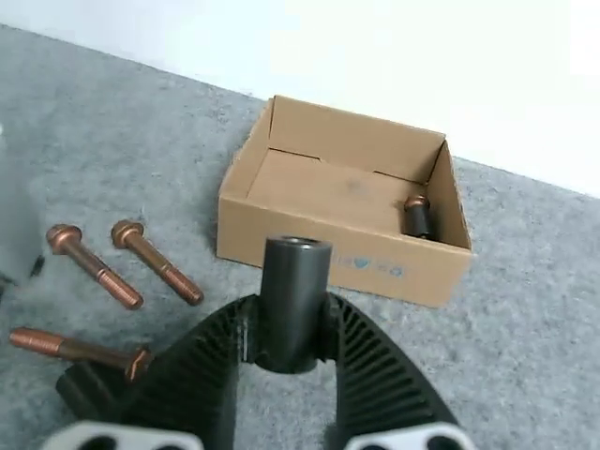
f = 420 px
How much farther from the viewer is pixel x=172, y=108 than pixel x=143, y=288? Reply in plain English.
I'd say 17.0cm.
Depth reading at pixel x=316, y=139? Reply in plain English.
37.6cm from the camera.
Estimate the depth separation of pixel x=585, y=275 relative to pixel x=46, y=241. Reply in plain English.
Around 6.6cm deeper.
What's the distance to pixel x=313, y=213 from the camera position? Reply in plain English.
It's roughly 33.0cm from the lens.
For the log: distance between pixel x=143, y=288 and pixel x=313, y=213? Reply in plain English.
Straight line: 13.6cm.
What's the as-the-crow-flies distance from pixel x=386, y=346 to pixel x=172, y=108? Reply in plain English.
Roughly 38.5cm in a straight line.
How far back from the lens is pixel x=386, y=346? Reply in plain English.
Somewhere near 10.0cm.
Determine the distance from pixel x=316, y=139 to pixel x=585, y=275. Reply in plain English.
My estimate is 24.3cm.
